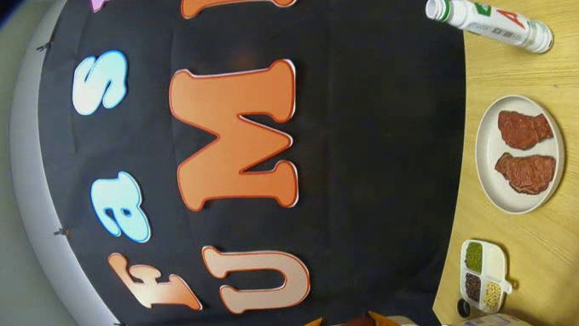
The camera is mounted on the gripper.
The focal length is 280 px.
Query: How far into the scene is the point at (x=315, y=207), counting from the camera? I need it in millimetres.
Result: 680 millimetres
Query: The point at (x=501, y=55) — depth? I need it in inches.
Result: 12.7 inches
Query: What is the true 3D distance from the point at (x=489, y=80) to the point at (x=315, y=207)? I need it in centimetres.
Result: 51.6 centimetres
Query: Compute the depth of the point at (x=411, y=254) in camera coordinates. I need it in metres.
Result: 0.707 metres
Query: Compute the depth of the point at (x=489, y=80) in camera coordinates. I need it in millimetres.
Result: 377 millimetres
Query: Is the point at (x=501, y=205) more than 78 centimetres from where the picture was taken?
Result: no
